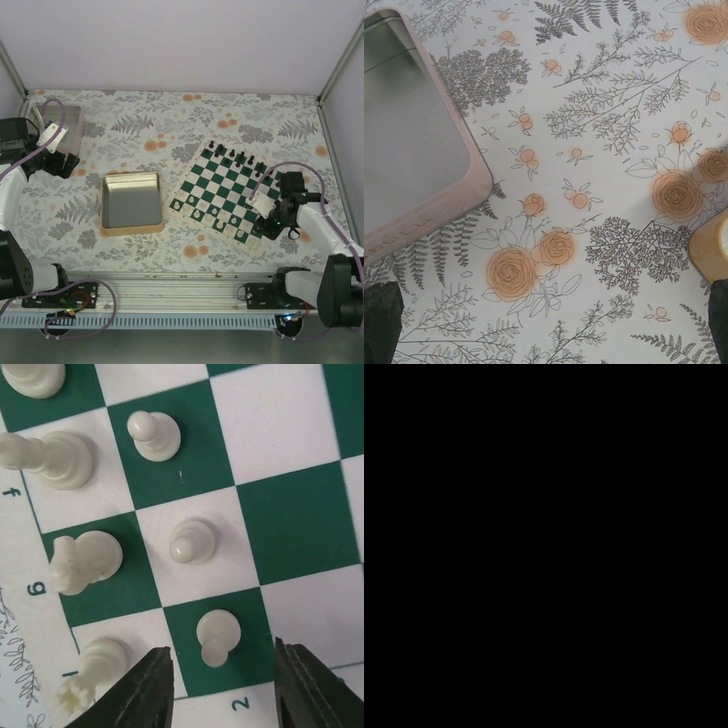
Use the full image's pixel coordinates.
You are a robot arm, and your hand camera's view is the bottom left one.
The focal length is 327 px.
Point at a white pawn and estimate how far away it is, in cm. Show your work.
Position in the image: (217, 638)
Endpoints: (213, 609), (225, 662)
Apparent span = sqrt((225 - 213)^2 + (662 - 609)^2) = 54 px
Real span: about 2.0 cm
Distance = focal length * real span / apparent span = 327 * 2.0 / 54 = 12.1 cm
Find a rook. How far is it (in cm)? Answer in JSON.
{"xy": [90, 664], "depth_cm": 11.7}
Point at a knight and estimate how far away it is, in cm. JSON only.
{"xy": [83, 561], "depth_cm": 9.9}
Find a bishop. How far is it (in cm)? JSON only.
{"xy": [49, 456], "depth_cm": 9.9}
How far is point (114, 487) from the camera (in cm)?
11.6
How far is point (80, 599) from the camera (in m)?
0.123
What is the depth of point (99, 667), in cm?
11.6
